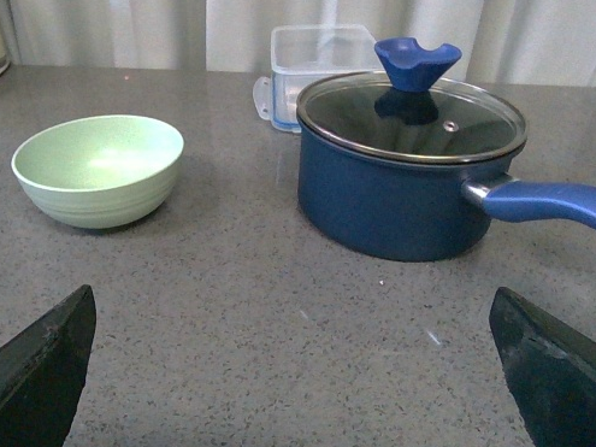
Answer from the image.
### Tool tip moves 7 inches along its heading. Still short of the green bowl at pixel <93, 172> afterwards?
Yes.

### Would you say the green bowl at pixel <93, 172> is left or right of the gripper?
Left.

